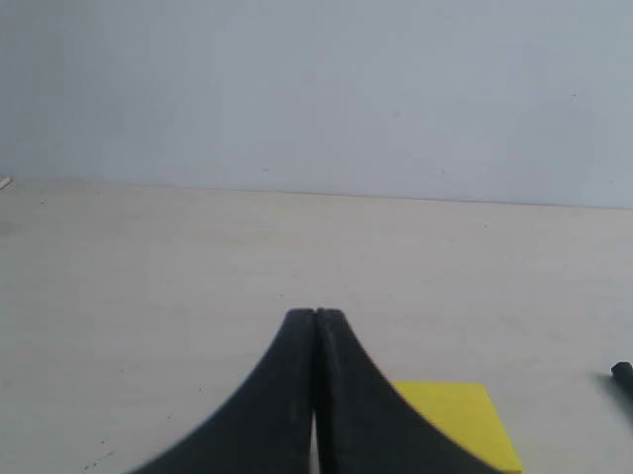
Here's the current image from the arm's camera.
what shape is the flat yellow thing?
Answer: it looks like a rectangle, partly hidden by the gripper.
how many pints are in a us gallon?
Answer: 8 pints
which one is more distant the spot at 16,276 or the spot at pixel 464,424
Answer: The spot at 16,276.
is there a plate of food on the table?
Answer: no, there's no plate of food in view.
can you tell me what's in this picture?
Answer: a dark gripper is over a pale, mostly empty surface with a yellow item near it, a dark object at the right edge and a plain grayish wall behind.
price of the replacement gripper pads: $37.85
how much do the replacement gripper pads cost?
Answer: they cost $37.85.
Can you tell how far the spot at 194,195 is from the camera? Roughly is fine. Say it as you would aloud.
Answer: Sixty-six centimetres.
